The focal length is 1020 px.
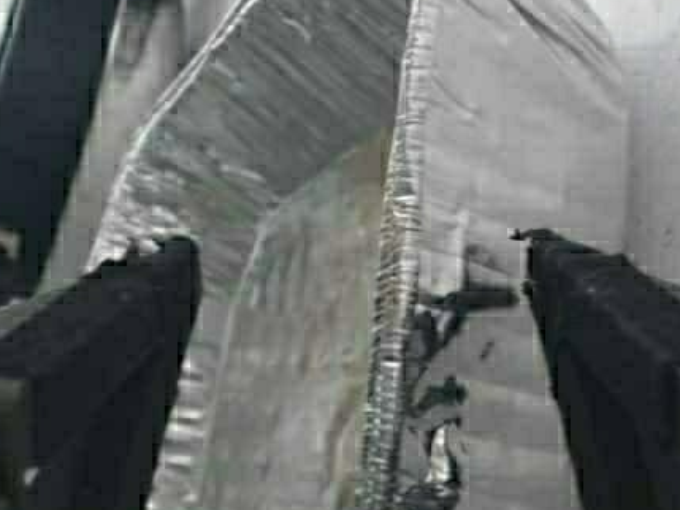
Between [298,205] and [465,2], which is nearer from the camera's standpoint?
[465,2]

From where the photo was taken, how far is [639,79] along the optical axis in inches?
9.22

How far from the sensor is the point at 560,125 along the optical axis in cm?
19.7

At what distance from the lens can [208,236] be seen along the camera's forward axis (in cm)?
43.9

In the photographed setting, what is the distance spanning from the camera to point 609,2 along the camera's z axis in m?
0.253

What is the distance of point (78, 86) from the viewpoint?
55.5cm

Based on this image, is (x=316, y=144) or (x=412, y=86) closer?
(x=412, y=86)

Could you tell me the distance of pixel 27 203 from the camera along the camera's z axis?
55.9 cm

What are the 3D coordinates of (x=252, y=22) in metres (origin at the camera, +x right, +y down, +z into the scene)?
(-0.029, -0.077, 0.337)

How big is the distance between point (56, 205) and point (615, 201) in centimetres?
42.0

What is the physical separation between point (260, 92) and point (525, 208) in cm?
20.4

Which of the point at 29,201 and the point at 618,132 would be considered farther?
the point at 29,201

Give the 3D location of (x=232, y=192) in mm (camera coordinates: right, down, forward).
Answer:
(-45, -26, 429)

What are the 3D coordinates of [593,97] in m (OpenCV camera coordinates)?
(0.052, -0.033, 0.207)

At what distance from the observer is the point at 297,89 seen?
0.360m

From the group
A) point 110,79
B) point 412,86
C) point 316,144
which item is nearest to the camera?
point 412,86

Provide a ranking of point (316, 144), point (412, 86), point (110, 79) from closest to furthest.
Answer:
1. point (412, 86)
2. point (316, 144)
3. point (110, 79)

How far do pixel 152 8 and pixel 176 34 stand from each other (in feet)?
0.080

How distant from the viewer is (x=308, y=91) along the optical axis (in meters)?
0.358

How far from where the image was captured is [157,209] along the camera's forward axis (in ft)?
1.450

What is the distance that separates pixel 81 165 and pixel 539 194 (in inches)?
15.51

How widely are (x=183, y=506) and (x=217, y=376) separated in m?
0.053

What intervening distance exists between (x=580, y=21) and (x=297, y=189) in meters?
0.214
